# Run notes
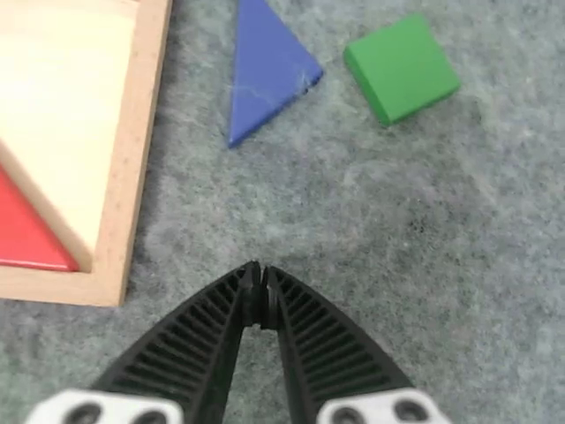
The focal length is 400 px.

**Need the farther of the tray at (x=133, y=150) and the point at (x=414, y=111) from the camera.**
the point at (x=414, y=111)

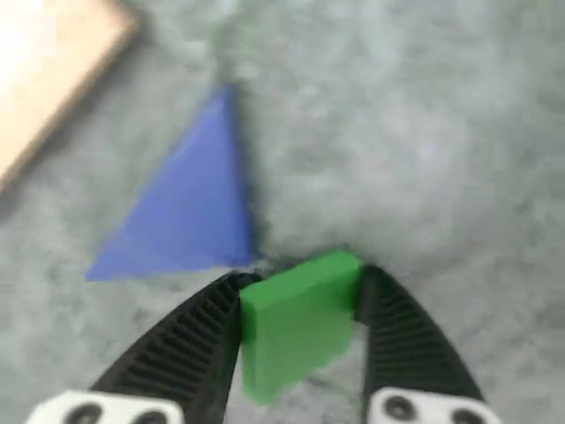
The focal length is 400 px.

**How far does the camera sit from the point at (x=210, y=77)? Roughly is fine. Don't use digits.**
one hundred four millimetres

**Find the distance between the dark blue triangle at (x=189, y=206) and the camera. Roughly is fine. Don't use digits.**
one hundred fourteen millimetres

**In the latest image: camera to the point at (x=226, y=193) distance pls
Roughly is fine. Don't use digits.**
one hundred twelve millimetres

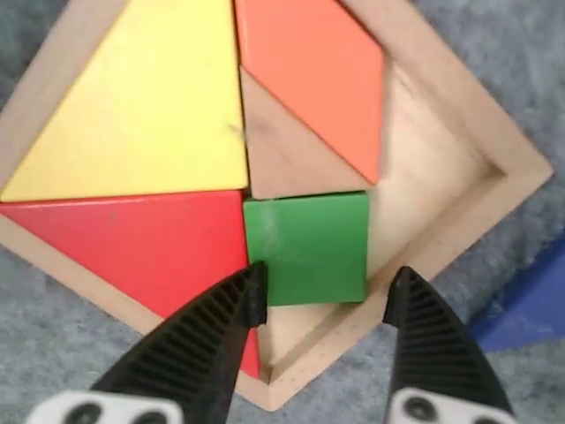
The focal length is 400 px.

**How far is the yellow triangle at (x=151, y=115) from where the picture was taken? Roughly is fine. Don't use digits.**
one hundred nine millimetres

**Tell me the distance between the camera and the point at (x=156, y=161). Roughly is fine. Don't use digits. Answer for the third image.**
one hundred fourteen millimetres

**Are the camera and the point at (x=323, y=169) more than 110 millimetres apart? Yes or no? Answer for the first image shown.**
yes

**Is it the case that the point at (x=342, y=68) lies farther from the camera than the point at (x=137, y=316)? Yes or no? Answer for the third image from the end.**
yes

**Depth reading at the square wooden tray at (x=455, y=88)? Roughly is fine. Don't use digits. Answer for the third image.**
one hundred eleven millimetres

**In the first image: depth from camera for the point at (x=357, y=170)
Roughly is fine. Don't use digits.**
one hundred sixty-three millimetres

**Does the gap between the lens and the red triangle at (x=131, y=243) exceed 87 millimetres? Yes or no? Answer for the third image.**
yes

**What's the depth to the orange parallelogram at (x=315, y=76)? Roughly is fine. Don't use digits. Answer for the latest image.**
one hundred eight millimetres

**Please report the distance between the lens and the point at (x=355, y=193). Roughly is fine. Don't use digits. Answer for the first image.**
one hundred sixty-one millimetres

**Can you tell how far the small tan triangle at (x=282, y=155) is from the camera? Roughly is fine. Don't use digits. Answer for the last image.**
one hundred fourteen millimetres

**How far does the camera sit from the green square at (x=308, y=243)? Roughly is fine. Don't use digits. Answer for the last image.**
one hundred twenty-four millimetres

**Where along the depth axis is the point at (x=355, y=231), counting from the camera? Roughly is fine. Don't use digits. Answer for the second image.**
one hundred twenty-six millimetres

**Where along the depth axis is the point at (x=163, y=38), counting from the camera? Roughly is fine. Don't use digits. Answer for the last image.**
one hundred three millimetres

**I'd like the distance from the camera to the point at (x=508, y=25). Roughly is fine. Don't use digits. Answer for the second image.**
ninety-nine millimetres

